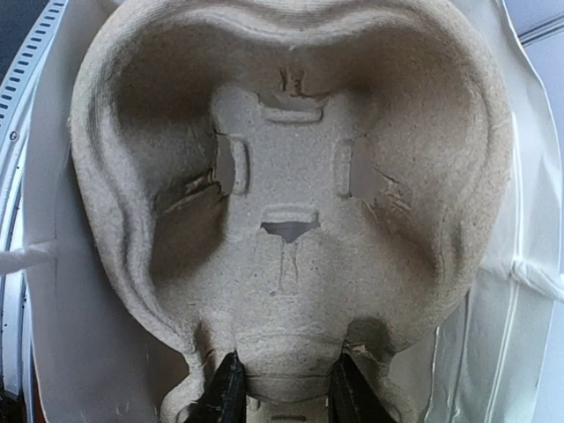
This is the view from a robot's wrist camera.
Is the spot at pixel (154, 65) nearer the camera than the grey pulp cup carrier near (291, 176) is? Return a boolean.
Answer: True
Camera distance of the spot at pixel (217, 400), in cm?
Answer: 6.4 cm
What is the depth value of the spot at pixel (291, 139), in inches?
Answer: 3.8 in
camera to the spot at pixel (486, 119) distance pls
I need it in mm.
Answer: 56 mm
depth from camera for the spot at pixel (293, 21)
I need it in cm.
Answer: 5.4 cm
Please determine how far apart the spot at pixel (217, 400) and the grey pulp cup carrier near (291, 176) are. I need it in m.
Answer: 0.071 m
